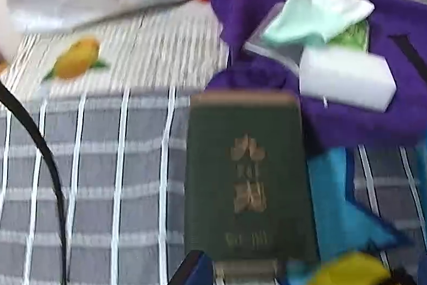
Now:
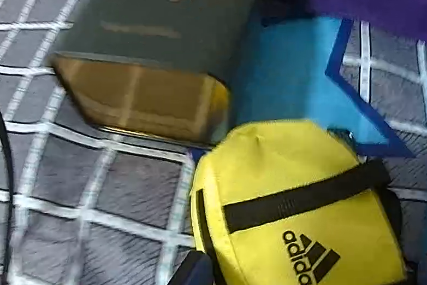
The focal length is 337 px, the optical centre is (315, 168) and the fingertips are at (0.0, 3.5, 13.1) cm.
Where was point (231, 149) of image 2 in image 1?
out of view
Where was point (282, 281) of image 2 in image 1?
out of view
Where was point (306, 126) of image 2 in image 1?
[353, 260]
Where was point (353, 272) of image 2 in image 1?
out of view
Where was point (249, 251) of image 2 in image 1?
out of view
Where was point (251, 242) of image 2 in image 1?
out of view
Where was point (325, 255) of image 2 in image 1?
out of view
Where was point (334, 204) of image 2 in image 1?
out of view
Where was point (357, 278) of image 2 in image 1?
out of view
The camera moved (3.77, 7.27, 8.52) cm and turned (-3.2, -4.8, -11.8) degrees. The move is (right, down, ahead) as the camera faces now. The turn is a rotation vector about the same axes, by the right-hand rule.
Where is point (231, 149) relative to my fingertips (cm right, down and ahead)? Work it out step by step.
Same point in image 1: out of view, so can't triangulate
Depth ≈ 12.9 cm
Right of the camera = (x - centre x) * depth / focal length = (231 - 315) * 12.9 / 337 = -3.2 cm
Down from the camera = (y - centre y) * depth / focal length = (149 - 168) * 12.9 / 337 = -0.7 cm
From the fingertips = (right, down, depth) - fingertips = (-3.2, -0.7, 12.9) - (0.0, 3.5, 13.1) = (-3.2, -4.2, -0.2) cm
Between the fingers? no
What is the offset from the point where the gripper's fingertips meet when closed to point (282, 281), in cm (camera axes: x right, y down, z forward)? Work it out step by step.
Same point in image 1: out of view, so can't triangulate
Depth ≈ 11.5 cm
Right of the camera ≈ -1.2 cm
Down from the camera ≈ 4.0 cm
From the fingertips = (right, down, depth) - fingertips = (-1.2, 4.0, 11.5) - (0.0, 3.5, 13.1) = (-1.2, 0.5, -1.6) cm
Between the fingers? yes
